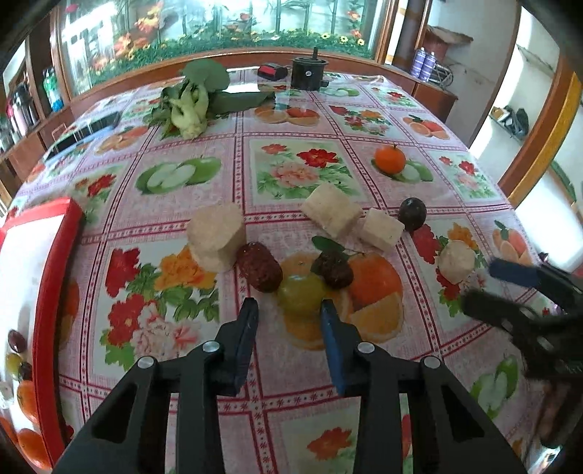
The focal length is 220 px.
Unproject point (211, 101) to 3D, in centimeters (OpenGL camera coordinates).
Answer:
(-10.9, 20.4, -25.5)

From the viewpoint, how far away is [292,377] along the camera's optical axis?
107mm

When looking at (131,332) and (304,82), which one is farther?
(304,82)

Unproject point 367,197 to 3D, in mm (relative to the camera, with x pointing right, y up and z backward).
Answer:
(70, 44, -187)

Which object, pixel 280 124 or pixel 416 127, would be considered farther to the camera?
pixel 416 127

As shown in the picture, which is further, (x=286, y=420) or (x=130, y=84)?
(x=130, y=84)

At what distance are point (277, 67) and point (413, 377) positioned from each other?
0.50 meters

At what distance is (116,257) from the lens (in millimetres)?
133

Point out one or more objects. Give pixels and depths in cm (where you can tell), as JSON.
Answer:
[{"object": "green grape", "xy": [301, 294], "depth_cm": 11.8}, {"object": "dark round fruit", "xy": [412, 213], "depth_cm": 15.8}, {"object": "tabletop", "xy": [226, 153], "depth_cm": 20.3}, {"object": "orange tangerine", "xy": [390, 159], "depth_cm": 19.6}, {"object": "red-rimmed tray", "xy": [55, 255]}]

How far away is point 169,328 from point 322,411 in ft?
0.33

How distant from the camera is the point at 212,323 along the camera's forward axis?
11.9 centimetres

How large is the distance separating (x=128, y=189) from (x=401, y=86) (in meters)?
1.41

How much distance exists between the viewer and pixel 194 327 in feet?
0.38

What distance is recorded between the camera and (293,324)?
12.4cm

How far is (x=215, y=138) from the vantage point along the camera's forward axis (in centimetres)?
21.9

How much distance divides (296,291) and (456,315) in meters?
0.13

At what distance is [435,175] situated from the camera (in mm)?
224

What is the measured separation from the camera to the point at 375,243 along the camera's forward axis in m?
0.15
